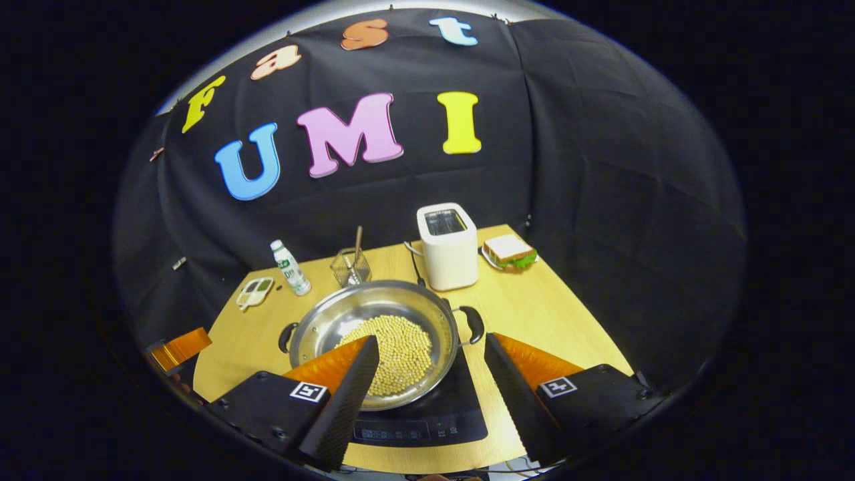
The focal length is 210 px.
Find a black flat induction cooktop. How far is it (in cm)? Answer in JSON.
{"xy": [441, 407], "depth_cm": 22.4}
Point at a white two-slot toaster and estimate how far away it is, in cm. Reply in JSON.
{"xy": [447, 246], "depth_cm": 44.0}
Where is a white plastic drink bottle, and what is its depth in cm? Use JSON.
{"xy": [290, 268], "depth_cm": 53.3}
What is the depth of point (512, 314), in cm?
40.2
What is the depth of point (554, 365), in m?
0.083
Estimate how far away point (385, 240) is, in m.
0.893
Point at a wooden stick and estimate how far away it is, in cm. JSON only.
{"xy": [359, 238], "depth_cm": 59.1}
